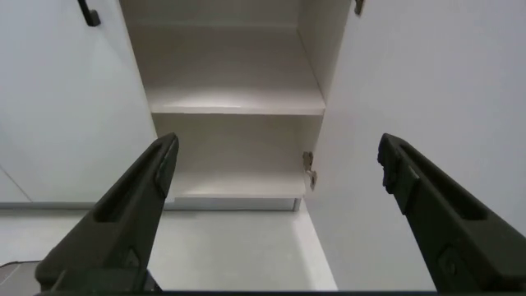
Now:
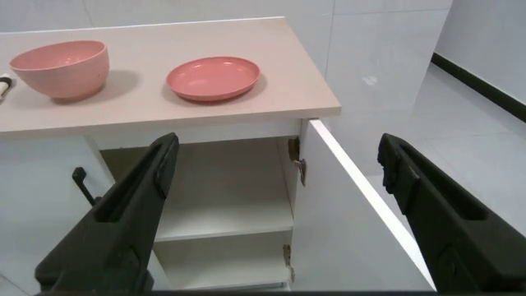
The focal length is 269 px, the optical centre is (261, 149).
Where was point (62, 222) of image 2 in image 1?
[46, 54]
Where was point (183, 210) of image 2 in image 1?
[194, 86]
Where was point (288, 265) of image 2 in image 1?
[309, 170]
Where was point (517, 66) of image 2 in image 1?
out of view
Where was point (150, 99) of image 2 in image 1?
out of view
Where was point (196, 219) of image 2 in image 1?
[209, 94]
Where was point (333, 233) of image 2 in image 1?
[409, 31]
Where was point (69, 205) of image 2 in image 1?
[56, 21]
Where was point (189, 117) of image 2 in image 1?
out of view
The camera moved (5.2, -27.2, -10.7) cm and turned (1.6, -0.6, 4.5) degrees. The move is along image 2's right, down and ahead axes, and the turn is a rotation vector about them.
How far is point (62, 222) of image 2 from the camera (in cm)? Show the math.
Same point in image 1: (46, 54)
Lens distortion: small
With the camera's turn undone = (46, 54) rotated by (-1.6, 0.6, -4.5) degrees = (46, 80)
Parallax in y = 80 - 222 = -142 px
Pixels from centre = 80 - 149 = -69 px
Depth = (focal length · move down - pixels from centre · move ahead) / parallax = (269 · (-27.2) - (-69) · (-10.7)) / (-142) = (-7316.8 - 738.3) / (-142) = -8055.1 / (-142) = 56.7 cm
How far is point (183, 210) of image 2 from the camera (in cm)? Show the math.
Same point in image 1: (194, 86)
Lens distortion: small
With the camera's turn undone = (194, 86) rotated by (-1.6, 0.6, -4.5) degrees = (193, 99)
Parallax in y = 99 - 210 = -111 px
Pixels from centre = 99 - 149 = -50 px
Depth = (focal length · move down - pixels from centre · move ahead) / parallax = (269 · (-27.2) - (-50) · (-10.7)) / (-111) = (-7316.8 - 535) / (-111) = -7851.8 / (-111) = 70.7 cm
